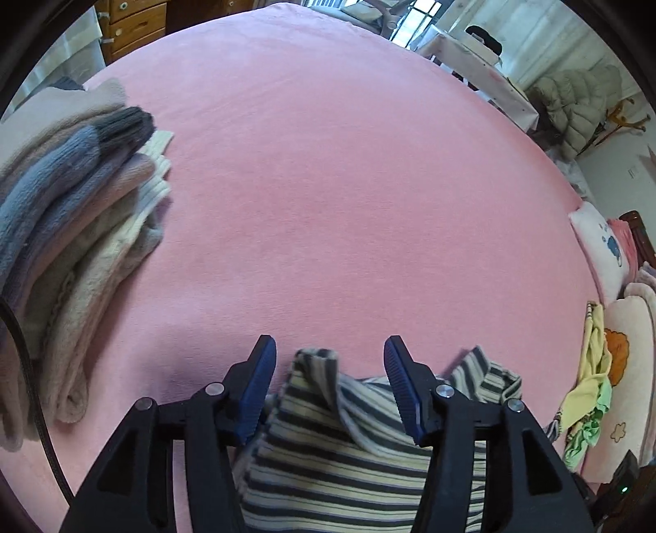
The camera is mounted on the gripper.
distant one of the surface at <408, 456>, the surface at <400, 166>:
the surface at <400, 166>
the surface at <260, 315> distance from viewpoint:
18 centimetres
farther target (the surface at <233, 309>, the surface at <478, 231>):
the surface at <478, 231>
the surface at <390, 109> distance to camera:
33 centimetres
